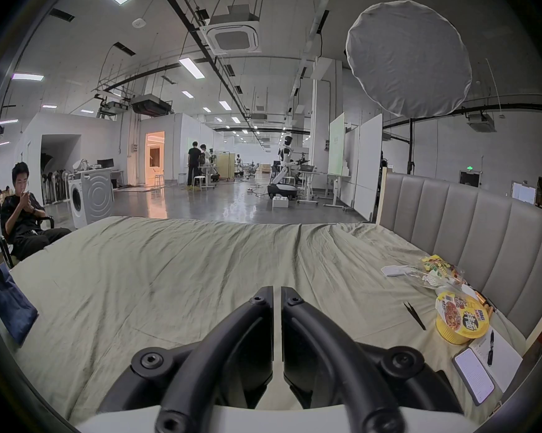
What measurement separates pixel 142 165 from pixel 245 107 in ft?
17.687

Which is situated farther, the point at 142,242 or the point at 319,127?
the point at 319,127

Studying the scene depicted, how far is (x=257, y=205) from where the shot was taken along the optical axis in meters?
3.685

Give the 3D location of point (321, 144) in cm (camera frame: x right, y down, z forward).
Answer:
(168.9, -243.8, 546.3)

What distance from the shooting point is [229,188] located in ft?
18.787

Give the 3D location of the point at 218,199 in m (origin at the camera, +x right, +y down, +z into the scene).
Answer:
(-1.281, -0.417, 4.182)

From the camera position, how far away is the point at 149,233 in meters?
0.758

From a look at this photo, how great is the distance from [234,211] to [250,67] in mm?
5961

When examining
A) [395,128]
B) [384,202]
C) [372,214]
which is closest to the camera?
[384,202]

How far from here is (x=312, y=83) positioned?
5438mm

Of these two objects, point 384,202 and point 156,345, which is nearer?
point 156,345

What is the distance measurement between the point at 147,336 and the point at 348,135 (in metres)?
4.450

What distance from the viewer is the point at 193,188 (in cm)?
533.6

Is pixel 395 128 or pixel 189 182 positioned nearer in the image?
pixel 189 182

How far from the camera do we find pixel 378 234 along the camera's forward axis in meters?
0.834

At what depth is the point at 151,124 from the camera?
18.839 feet

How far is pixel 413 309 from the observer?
325mm

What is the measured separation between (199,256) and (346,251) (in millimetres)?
576

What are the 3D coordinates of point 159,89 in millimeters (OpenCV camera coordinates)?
(-4563, -5037, 4902)

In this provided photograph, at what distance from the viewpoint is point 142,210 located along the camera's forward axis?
10.223ft

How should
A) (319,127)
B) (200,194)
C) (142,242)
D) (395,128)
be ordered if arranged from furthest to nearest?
(395,128), (319,127), (200,194), (142,242)

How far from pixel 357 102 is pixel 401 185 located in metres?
7.637

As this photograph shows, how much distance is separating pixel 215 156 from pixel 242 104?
2.922 meters
